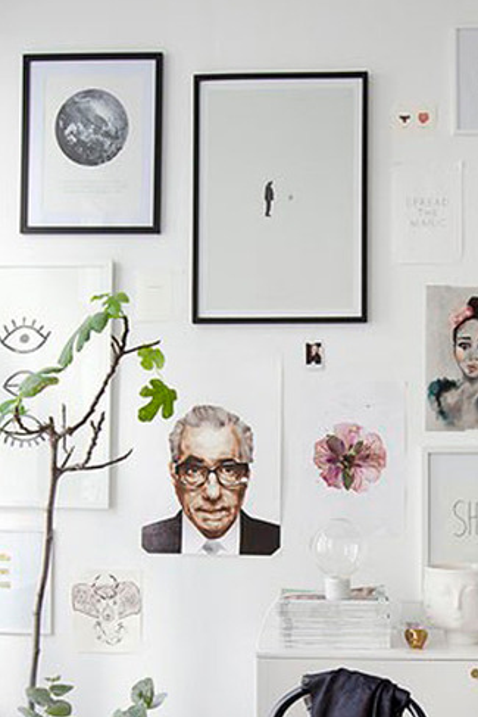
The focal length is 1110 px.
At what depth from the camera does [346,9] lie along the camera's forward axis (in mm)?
3401

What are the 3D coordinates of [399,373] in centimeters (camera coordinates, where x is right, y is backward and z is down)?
(47, -324, 5)

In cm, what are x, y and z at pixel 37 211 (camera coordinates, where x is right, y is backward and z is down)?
(-58, -341, -41)

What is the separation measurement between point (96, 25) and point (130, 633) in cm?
178

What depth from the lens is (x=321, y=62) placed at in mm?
3385

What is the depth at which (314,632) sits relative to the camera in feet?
9.31

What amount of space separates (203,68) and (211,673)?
1.76 meters

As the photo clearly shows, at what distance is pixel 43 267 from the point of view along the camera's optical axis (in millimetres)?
3381

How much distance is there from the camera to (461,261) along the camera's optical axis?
10.7 feet

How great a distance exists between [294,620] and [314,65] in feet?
5.28

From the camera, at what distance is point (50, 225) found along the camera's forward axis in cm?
340

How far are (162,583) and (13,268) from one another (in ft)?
3.34

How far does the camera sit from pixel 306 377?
327 centimetres

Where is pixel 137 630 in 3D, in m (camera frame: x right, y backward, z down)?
(-0.30, -3.23, 0.80)

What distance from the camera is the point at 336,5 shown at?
11.2 feet

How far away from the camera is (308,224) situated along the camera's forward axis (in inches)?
130

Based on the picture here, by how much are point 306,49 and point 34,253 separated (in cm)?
99

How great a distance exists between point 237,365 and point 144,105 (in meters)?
0.80
